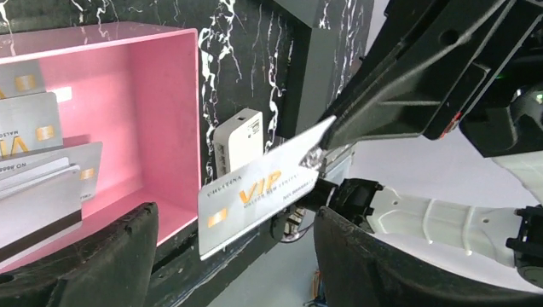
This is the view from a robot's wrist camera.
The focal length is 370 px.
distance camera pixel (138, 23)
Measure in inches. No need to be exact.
Estimated at 10 inches.
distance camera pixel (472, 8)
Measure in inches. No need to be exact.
Estimated at 7 inches.
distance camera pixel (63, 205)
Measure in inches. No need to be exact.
Estimated at 10 inches.
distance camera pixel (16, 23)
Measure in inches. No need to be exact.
Estimated at 8 inches.
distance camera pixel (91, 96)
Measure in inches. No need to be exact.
Estimated at 10 inches.
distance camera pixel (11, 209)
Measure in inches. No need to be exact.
Estimated at 9 inches.
